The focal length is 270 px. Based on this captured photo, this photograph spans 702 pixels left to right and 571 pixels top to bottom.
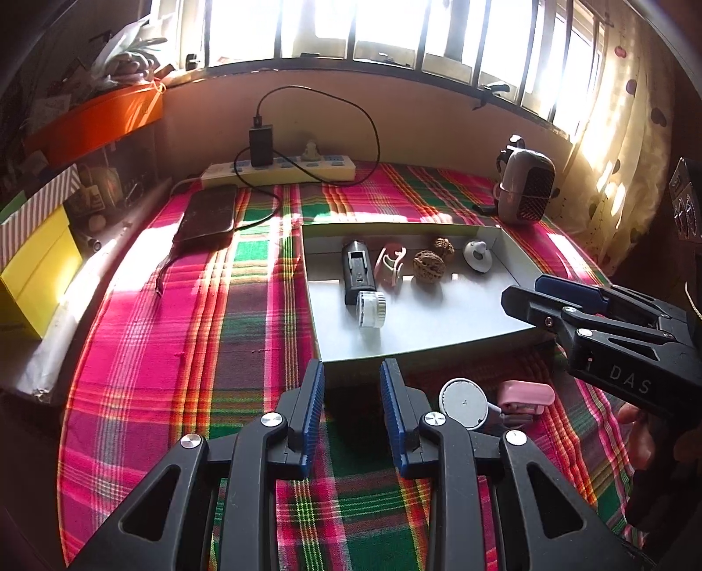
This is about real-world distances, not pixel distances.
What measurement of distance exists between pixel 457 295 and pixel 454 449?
0.205 meters

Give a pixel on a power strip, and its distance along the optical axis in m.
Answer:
(281, 169), 0.386 m

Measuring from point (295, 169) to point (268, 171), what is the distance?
0.143 feet

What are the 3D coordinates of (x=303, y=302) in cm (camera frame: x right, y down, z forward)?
(-4.0, 0.4, 22.5)

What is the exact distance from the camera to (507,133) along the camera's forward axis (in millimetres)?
490

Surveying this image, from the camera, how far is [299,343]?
0.646ft

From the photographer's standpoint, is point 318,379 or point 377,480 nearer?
point 318,379

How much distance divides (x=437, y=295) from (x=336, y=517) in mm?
201

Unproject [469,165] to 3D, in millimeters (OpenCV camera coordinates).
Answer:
(287, -322, 554)

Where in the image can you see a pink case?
(526,397)

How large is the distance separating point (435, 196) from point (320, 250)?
270 mm

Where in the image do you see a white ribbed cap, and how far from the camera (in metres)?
(371,309), 0.193 metres

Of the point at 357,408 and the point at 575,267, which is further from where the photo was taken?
the point at 575,267

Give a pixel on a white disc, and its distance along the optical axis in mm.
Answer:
(463, 402), 140 mm

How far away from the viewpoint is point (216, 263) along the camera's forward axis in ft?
0.816

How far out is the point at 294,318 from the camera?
8.34 inches

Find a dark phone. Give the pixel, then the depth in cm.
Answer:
(208,215), 29.3 cm

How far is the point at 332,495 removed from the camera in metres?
0.125

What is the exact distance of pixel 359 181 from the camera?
1.366 feet

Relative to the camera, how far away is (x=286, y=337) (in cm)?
20.0

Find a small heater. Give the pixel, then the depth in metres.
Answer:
(526, 188), 0.331 metres

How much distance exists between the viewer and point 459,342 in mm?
163

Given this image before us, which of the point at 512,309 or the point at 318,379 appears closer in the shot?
the point at 318,379
